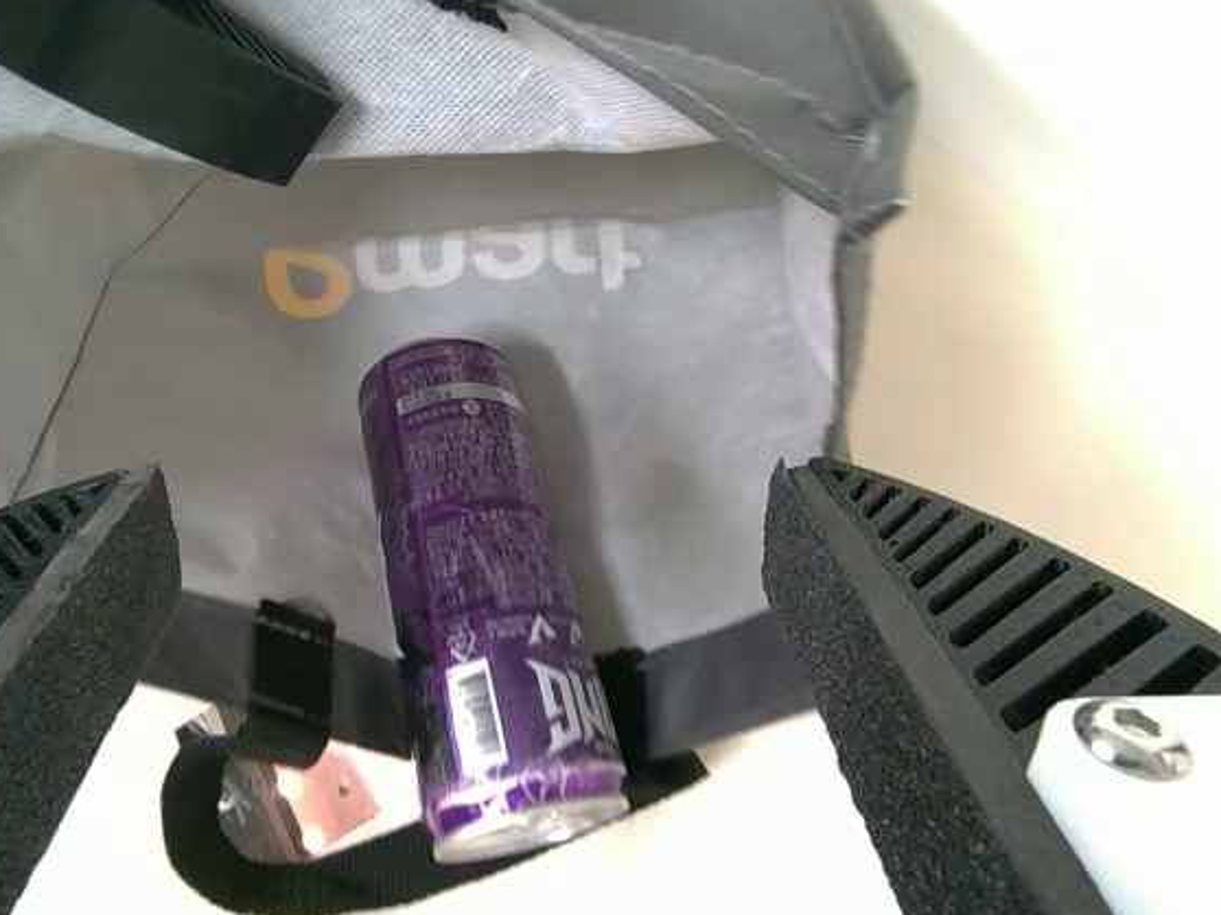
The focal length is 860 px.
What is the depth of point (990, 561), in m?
0.09
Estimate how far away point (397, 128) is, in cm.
18.4
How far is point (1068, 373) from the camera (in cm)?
34.7
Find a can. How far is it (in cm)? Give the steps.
Position in the image: (480, 565)
Edge pixels: (392, 610), (569, 582)
Span in the image = sqrt((569 - 392)**2 + (610 - 582)**2) = 179 px
Actual span ~ 5.2 cm
Distance = focal length * actual span / span in the image = 860 * 5.2 / 179 = 25.0 cm
